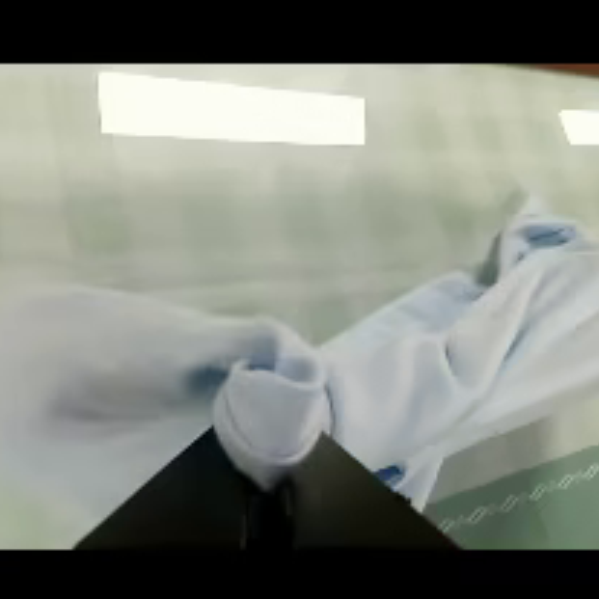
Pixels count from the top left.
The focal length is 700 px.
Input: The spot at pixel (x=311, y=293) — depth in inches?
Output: Approx. 18.3in
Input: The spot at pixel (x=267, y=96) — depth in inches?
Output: Approx. 19.9in
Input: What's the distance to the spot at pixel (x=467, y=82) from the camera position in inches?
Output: Approx. 24.7in
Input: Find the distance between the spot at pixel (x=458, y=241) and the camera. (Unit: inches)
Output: Approx. 21.9in
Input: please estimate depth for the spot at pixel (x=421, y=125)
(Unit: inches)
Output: Approx. 22.8in
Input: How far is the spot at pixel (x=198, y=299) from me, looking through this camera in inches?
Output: Approx. 16.5in
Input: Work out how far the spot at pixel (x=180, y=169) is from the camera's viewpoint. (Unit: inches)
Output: Approx. 17.6in
